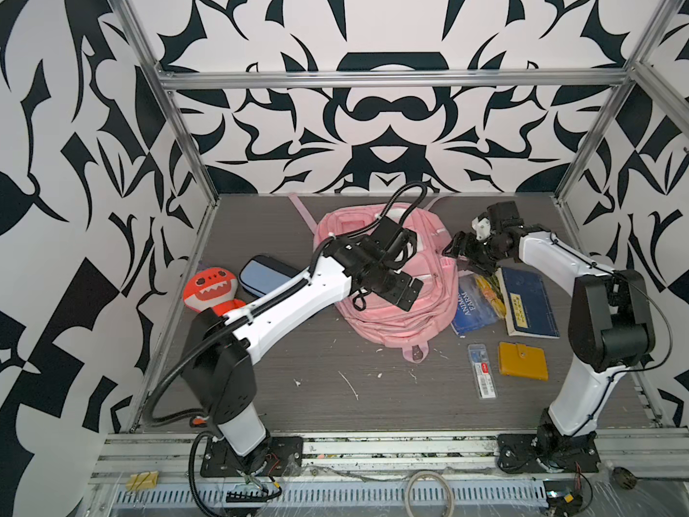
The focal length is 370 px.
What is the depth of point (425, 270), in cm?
97.6
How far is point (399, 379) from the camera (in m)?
0.866
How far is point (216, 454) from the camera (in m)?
0.753
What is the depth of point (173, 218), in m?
1.060
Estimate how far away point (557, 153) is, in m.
1.161
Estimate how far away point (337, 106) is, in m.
1.046
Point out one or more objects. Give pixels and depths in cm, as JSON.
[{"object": "clear pen refill box", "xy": [481, 368], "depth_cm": 85.5}, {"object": "yellow tape piece", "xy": [142, 480], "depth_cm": 71.4}]
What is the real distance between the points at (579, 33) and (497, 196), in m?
0.531
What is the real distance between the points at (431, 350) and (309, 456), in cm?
35.2
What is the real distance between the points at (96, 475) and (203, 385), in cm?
54.6
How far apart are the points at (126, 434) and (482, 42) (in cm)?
124.0
